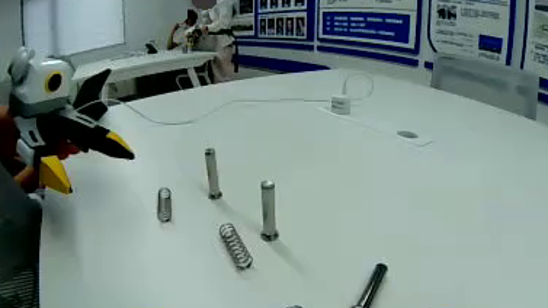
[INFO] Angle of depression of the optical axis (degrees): 23
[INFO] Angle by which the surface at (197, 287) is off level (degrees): 0
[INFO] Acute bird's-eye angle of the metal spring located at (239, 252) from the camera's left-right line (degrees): 63
